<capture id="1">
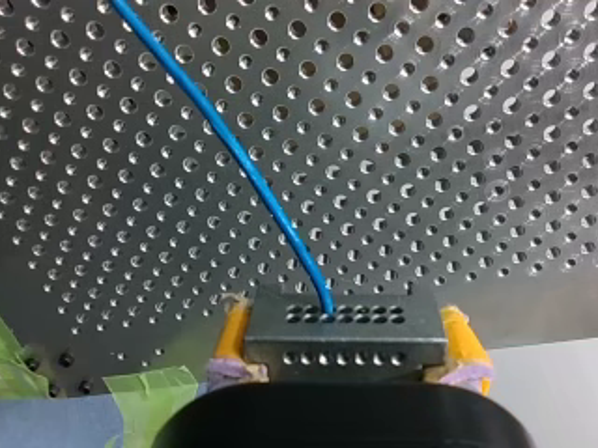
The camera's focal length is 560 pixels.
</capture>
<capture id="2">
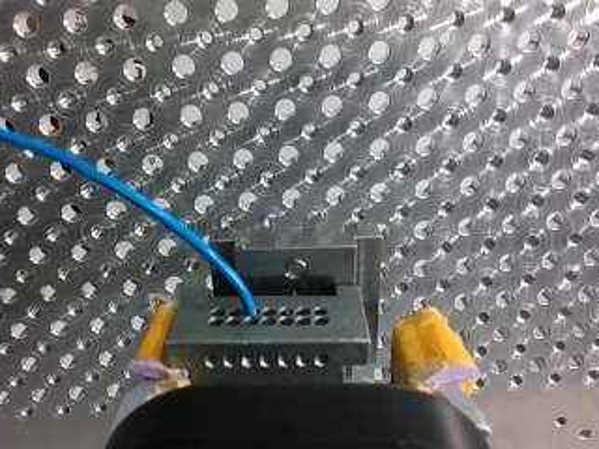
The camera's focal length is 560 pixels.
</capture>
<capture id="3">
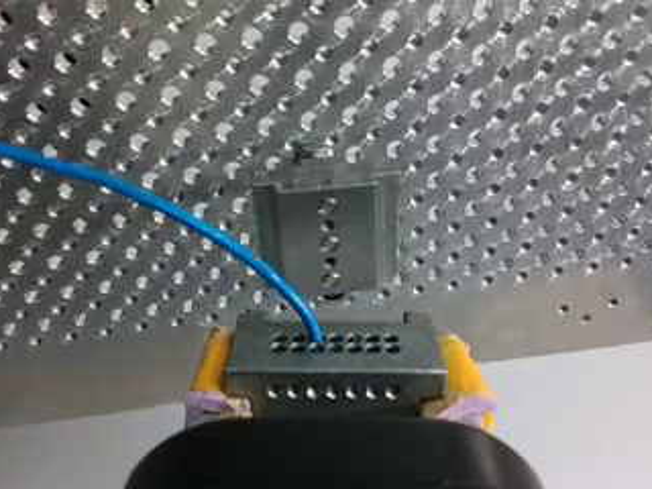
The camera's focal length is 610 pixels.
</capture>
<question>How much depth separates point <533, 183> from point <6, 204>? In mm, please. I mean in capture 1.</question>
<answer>approx. 47 mm</answer>
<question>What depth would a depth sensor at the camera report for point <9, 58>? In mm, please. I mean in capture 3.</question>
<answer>approx. 254 mm</answer>
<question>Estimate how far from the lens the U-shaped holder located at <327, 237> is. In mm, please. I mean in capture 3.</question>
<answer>approx. 185 mm</answer>
